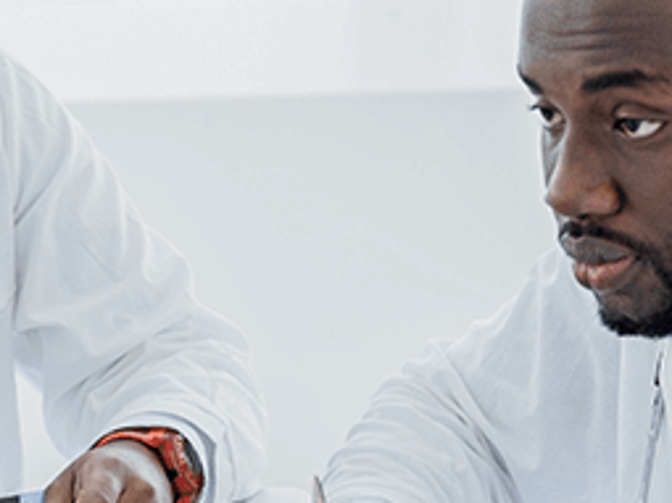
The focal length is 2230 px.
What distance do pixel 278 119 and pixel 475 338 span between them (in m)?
1.48

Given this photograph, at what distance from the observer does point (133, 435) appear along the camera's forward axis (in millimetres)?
2006

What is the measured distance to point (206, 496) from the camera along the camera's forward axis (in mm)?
2011

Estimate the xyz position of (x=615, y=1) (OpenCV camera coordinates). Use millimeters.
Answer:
(205, -185, 1678)

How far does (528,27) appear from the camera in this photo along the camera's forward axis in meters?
1.73

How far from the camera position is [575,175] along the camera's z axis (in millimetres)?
1708

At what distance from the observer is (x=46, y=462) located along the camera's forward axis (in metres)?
3.99

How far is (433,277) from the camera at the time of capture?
384 cm

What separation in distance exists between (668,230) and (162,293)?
80 cm

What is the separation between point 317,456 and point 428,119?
0.67 m

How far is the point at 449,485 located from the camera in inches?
79.7

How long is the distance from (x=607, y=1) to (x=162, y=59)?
6.88 feet

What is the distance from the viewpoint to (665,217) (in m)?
1.71

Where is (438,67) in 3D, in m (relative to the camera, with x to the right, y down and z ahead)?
(0.17, -0.30, 3.69)

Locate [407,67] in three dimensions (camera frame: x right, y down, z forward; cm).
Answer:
(11, -30, 368)

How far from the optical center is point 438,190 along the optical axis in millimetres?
3770

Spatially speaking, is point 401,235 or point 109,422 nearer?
point 109,422

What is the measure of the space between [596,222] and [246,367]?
68 centimetres

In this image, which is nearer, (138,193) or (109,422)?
(109,422)

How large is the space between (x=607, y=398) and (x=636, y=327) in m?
0.35
